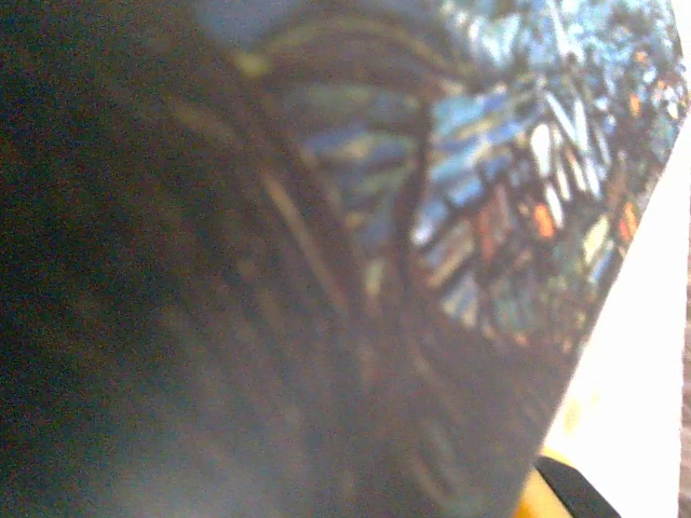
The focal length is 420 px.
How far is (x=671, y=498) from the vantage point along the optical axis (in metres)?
0.485

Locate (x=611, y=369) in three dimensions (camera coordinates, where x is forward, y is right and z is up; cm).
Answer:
(33.2, 20.9, -8.8)

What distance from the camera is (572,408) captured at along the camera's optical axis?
281 millimetres

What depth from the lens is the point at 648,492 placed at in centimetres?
41.7

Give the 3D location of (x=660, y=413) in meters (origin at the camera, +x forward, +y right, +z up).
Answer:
(0.442, 0.331, -0.164)

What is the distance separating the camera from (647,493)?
1.357 feet

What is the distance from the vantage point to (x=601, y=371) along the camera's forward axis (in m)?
0.317

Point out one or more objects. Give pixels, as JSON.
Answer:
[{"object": "blurred box", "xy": [454, 216]}]

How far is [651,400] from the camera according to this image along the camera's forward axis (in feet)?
1.368

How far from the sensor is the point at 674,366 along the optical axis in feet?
1.577

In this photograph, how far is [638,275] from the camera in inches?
14.90
